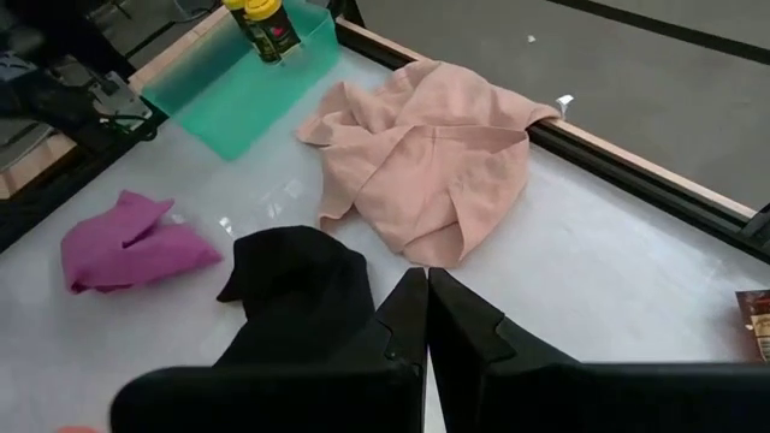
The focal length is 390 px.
**Question:** Output the position of the brown printed packet minus the position of the fingertips, along camera axes x right, y down, z forward, in cm.
**Answer:** (26.5, 5.3, 18.9)

